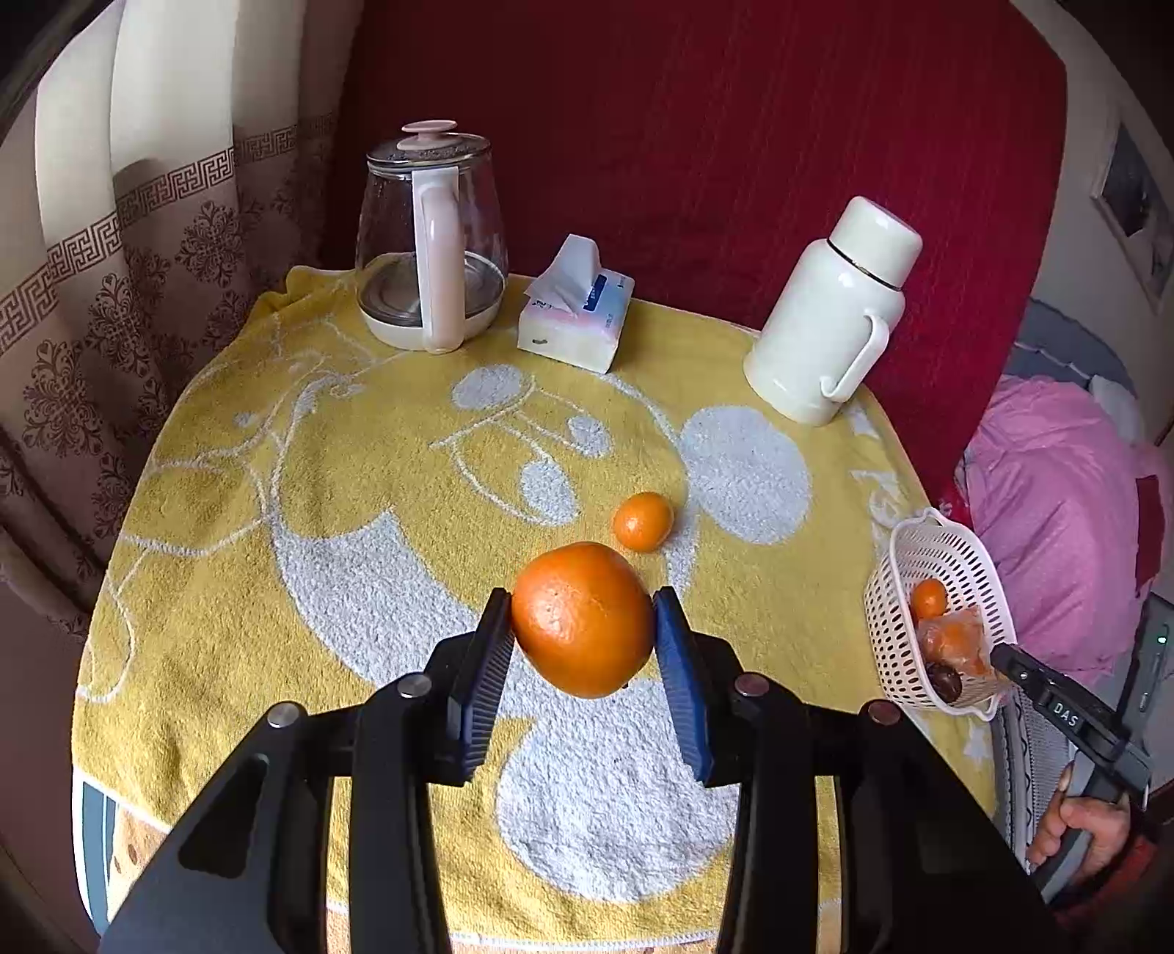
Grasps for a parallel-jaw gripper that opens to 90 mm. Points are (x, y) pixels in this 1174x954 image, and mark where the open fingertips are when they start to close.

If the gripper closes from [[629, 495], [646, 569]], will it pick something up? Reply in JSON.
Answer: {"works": true}

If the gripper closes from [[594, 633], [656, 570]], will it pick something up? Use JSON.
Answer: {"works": false, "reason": "misses"}

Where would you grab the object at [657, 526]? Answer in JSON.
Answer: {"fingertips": [[602, 509], [674, 551]]}

